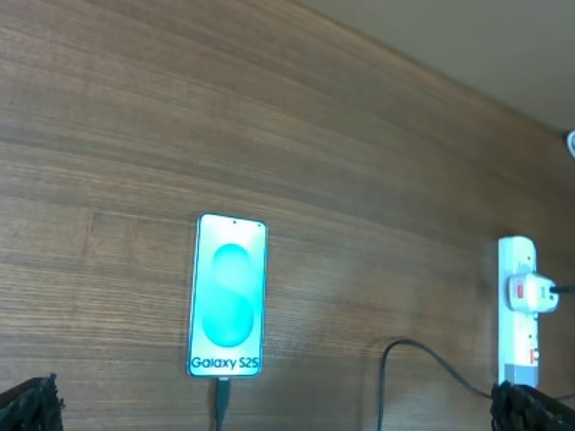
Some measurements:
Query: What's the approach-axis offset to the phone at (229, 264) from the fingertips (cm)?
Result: Something like 30.9cm.
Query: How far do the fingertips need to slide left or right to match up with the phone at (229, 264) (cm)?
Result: Roughly 5.2cm to the left for the phone at (229, 264).
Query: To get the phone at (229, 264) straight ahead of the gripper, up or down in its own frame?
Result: To aim directly at the phone at (229, 264), the end effector must shift, in its own frame, down.
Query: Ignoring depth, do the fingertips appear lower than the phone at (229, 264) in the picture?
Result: Yes.
